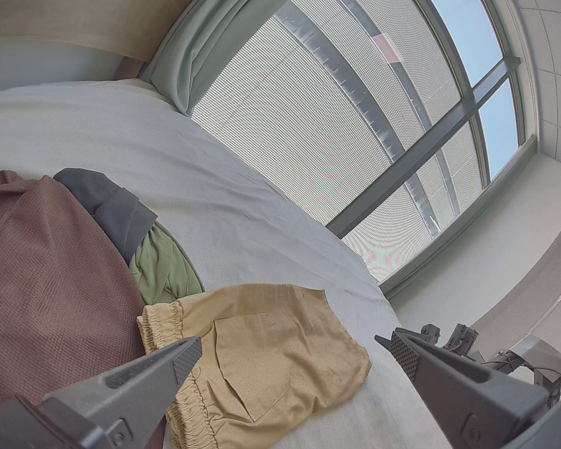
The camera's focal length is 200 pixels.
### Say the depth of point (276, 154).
The range from the camera to point (276, 154) is 121.8cm.

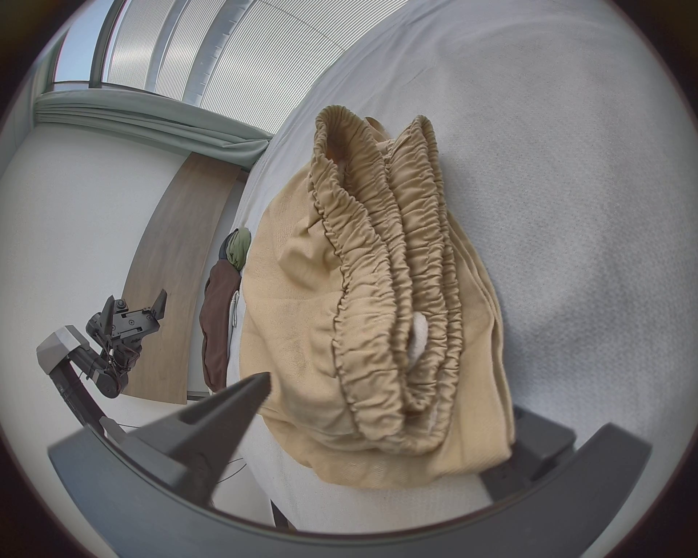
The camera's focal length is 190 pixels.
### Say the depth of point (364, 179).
The range from the camera to point (364, 179) is 8.7cm.

